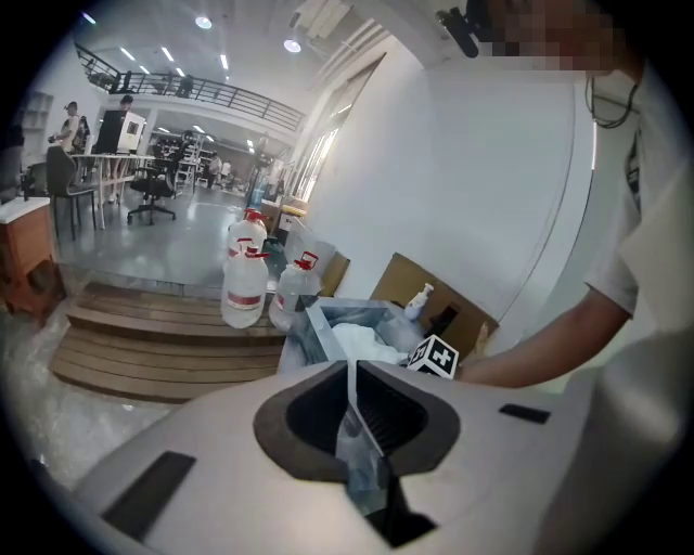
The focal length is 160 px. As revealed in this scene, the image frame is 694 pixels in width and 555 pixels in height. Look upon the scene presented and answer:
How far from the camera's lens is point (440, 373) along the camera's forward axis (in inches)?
8.96

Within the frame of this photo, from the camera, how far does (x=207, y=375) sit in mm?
663

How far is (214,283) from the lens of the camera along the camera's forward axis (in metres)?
1.046

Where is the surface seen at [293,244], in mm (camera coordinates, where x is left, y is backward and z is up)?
(647, -1851, 379)

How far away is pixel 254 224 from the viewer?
1.134m

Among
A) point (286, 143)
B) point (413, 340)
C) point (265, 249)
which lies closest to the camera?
point (413, 340)

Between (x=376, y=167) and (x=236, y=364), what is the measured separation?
1720 mm

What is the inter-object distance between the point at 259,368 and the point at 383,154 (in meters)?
1.780

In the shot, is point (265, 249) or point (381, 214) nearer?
point (381, 214)

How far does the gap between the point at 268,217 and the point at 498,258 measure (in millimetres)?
2743

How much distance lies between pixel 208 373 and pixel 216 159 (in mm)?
6813

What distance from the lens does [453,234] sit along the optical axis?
67.3 centimetres

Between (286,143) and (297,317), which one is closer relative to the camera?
(297,317)

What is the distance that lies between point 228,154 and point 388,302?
703.6 centimetres

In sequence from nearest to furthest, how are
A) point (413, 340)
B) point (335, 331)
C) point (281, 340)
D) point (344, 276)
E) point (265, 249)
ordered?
point (335, 331)
point (413, 340)
point (281, 340)
point (344, 276)
point (265, 249)

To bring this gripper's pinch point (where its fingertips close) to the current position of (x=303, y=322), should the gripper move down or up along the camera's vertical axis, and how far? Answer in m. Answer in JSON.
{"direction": "down", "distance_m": 0.083}

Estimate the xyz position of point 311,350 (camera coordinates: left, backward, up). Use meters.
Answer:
(0.097, -0.407, -0.196)

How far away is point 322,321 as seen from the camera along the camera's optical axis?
0.448 metres

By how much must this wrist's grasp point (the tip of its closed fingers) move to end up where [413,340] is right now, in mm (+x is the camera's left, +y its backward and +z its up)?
(-243, -474, -195)

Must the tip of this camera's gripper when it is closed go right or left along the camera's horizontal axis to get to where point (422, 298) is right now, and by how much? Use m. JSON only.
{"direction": "right", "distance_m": 0.299}

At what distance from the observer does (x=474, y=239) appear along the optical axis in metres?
0.596

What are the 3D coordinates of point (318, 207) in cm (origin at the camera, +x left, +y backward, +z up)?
(37.6, -193.5, 86.2)

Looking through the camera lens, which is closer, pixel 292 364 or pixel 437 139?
pixel 292 364

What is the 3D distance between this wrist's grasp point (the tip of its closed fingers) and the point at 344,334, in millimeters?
410

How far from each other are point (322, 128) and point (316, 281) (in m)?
4.619

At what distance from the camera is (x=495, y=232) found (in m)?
0.527

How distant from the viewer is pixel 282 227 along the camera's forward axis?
218.3 centimetres
